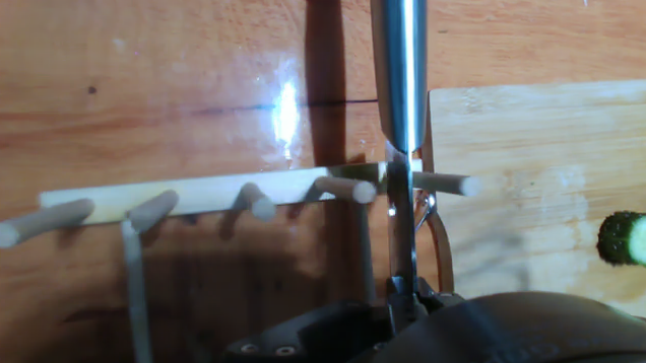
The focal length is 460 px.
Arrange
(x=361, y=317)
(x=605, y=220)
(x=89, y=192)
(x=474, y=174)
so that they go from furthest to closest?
1. (x=605, y=220)
2. (x=474, y=174)
3. (x=89, y=192)
4. (x=361, y=317)

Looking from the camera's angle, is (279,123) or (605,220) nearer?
(279,123)

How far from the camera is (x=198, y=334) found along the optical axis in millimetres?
276

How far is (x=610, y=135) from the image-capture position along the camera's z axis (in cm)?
31.0

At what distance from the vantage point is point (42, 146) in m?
0.25

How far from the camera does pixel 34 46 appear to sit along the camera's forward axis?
0.25m

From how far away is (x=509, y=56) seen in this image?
12.24 inches

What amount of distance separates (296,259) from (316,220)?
0.089 feet

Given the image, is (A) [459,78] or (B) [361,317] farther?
(A) [459,78]

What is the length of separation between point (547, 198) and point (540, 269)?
0.05 metres

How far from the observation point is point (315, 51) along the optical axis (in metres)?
0.28

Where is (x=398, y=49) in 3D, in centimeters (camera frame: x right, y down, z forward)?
(2.9, -5.1, 17.5)

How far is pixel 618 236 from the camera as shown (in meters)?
0.29

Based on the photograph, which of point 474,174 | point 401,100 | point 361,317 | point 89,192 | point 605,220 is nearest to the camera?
point 361,317

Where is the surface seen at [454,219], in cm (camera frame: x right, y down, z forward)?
(8.2, 2.4, 28.7)

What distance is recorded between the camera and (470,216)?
28.9 centimetres

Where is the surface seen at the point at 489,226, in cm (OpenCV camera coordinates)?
(10.6, 2.9, 29.2)

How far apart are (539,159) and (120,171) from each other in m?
0.26

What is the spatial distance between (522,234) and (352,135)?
0.13m

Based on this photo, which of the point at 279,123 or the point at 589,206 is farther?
the point at 589,206

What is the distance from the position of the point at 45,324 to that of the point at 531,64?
0.34m

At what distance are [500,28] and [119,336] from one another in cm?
30.7

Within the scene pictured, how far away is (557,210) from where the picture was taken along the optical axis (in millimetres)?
302
